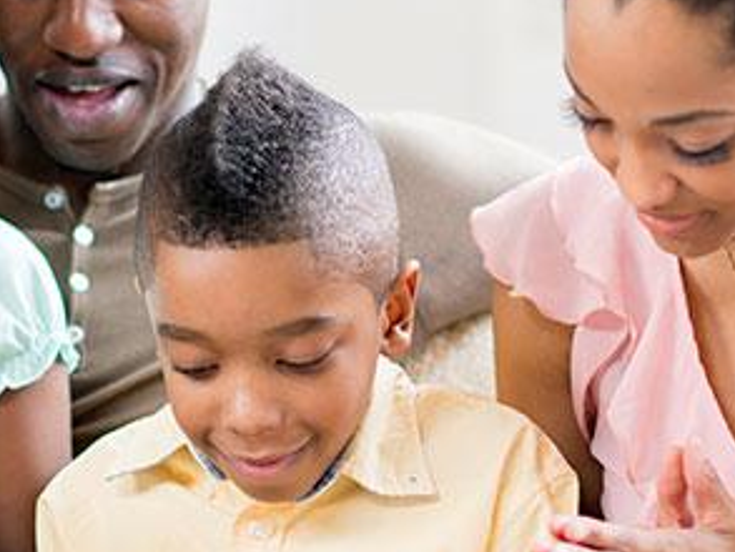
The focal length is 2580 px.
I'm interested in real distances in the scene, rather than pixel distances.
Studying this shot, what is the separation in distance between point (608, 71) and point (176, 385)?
433 mm

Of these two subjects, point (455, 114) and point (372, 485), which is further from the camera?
point (455, 114)

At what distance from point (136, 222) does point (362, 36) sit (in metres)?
2.75

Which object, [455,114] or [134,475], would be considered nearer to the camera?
[134,475]

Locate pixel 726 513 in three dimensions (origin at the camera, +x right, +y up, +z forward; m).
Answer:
(0.26, -0.17, 1.90)

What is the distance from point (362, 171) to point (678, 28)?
0.37 m

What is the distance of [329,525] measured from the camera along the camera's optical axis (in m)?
2.08

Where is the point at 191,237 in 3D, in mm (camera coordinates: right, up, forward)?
(-135, 30, 1987)

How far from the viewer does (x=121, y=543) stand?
2.12 meters

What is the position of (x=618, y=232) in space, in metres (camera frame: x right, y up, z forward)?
(0.21, 0.04, 2.11)

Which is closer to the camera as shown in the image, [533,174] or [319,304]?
[319,304]

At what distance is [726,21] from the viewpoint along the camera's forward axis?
179 centimetres

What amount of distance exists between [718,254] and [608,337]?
12cm

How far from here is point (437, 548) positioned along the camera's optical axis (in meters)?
2.05

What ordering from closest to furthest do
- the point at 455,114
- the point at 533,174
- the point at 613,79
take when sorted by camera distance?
the point at 613,79
the point at 533,174
the point at 455,114

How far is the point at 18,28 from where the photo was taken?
250cm

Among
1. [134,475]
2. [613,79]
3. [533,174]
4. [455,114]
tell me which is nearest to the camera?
[613,79]

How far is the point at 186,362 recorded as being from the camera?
1.99m

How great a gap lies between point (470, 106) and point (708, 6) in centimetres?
348

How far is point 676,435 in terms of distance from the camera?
80.4 inches

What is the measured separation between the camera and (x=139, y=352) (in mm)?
2455

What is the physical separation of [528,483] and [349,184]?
0.92ft

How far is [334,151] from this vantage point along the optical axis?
2.06 meters
